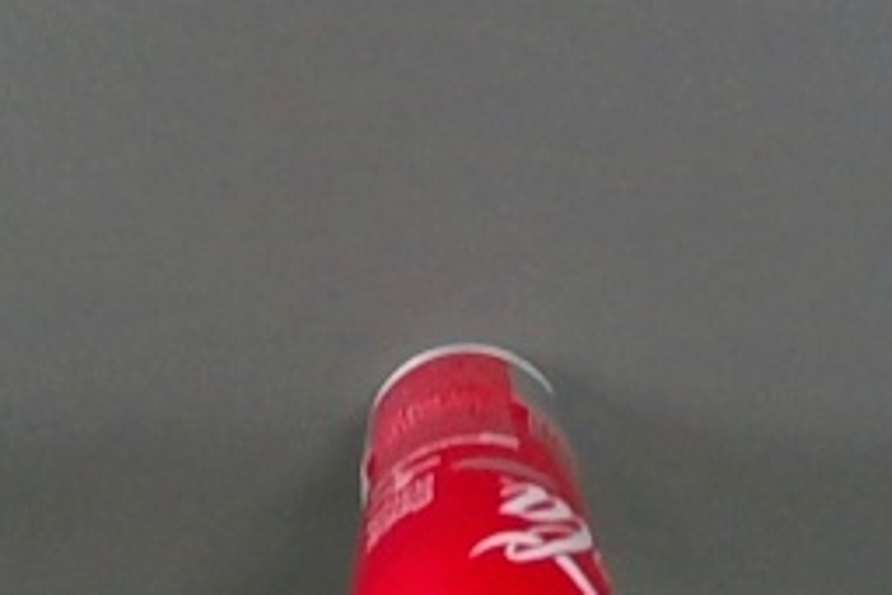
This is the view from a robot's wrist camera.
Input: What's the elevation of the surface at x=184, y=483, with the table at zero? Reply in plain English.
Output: It's 0 millimetres up.
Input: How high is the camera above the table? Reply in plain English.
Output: The camera is at 327 millimetres.
